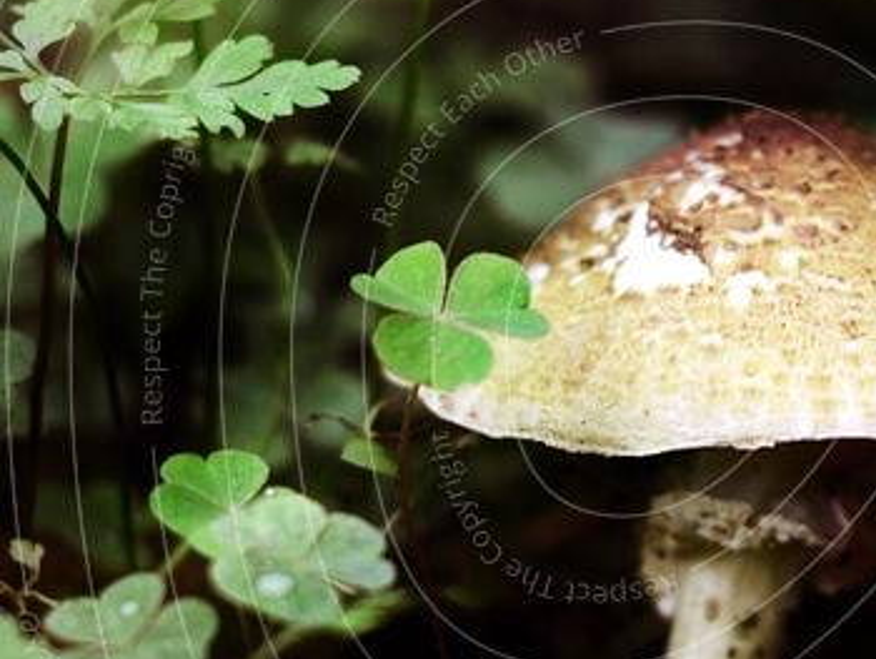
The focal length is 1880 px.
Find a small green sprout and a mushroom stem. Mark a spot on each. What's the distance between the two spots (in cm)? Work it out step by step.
Small green sprout: pixel (269, 539), depth ≈ 22.7 cm
Mushroom stem: pixel (717, 635), depth ≈ 26.4 cm
Difference in the image plane ≈ 5.7 cm
Depth difference = 26.4 - 22.7 = 3.7 cm
Total distance = √(difference in the image plane² + depth difference²) = √(5.7² + 3.7²) = 6.8 cm
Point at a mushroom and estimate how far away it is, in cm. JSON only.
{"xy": [784, 367], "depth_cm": 22.3}
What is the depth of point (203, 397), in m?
0.286
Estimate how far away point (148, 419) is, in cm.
28.4
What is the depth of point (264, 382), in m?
0.287
